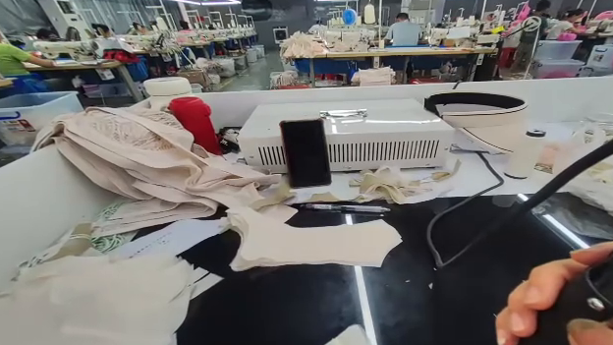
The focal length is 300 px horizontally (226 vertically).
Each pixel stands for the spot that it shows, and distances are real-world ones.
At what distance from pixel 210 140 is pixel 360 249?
1.509ft

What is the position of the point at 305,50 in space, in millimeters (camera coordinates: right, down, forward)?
(4, -1484, 2957)

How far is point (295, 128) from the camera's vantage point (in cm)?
53.3

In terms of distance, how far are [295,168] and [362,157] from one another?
130 mm

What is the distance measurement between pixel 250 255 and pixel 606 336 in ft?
1.05

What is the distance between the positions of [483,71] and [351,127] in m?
3.50

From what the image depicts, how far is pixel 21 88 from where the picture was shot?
7.328ft

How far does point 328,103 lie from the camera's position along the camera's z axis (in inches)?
29.35

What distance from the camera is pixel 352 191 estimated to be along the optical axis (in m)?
0.53

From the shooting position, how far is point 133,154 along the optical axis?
493 millimetres

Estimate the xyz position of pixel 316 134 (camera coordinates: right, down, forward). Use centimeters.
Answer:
(1.8, -8.7, 53.7)

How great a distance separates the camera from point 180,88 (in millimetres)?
723

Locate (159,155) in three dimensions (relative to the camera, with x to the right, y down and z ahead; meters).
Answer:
(-0.234, -0.034, 0.519)

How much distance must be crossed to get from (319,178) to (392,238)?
221 millimetres

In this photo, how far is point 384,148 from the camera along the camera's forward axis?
565mm

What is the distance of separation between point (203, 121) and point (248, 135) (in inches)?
5.17

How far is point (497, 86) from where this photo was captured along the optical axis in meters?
0.67

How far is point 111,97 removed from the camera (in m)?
3.75
